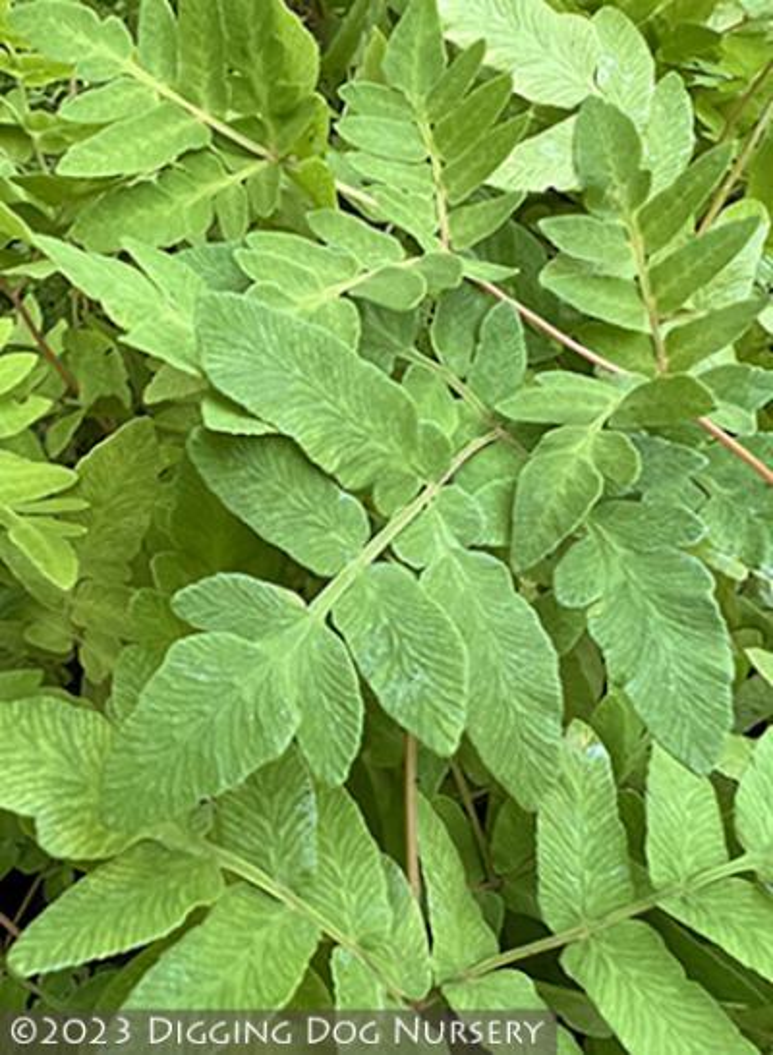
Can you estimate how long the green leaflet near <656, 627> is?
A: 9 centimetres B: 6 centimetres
B

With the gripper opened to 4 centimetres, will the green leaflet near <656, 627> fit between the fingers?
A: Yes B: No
A

